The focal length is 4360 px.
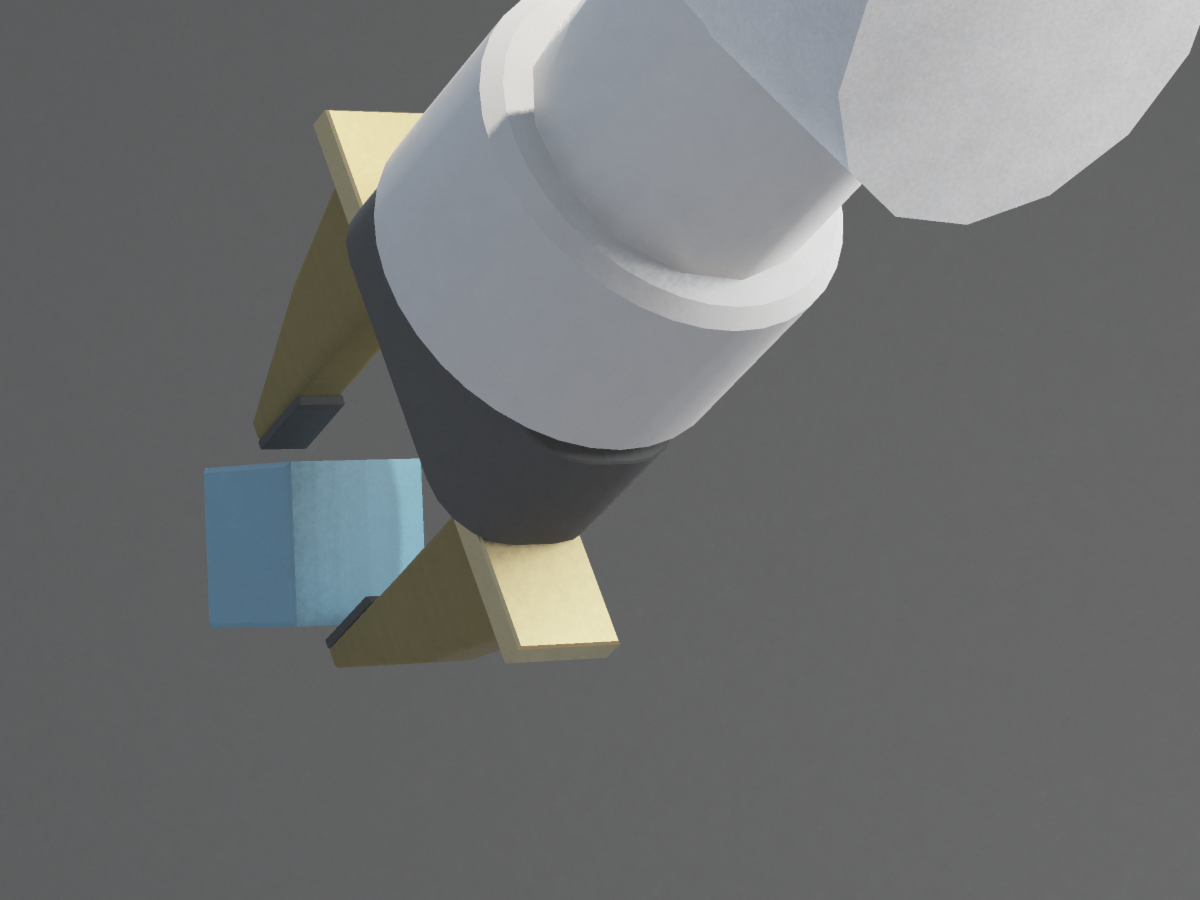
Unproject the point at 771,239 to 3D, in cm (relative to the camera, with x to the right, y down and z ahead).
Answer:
(2.9, -3.6, 74.4)

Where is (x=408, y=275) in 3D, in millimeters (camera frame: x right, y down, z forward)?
(-34, -31, 766)

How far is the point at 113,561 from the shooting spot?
1.144 meters

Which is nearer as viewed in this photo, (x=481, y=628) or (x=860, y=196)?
(x=481, y=628)

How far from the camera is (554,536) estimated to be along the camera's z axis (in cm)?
79.9

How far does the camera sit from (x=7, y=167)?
49.89 inches

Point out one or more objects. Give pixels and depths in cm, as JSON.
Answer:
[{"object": "block", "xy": [307, 538], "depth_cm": 84.0}]

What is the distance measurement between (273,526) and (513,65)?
0.130 meters

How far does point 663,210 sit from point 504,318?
0.037 metres

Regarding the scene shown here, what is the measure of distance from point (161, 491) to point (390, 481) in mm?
322

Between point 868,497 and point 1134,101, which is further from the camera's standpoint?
point 868,497

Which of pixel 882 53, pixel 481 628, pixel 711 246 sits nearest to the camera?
pixel 882 53

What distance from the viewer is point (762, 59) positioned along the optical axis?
2.284 feet

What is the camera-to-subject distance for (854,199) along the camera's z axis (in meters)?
1.272

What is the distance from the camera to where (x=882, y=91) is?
0.679 metres

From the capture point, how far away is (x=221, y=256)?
1.241 metres

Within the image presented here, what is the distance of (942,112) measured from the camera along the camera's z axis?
0.690 metres
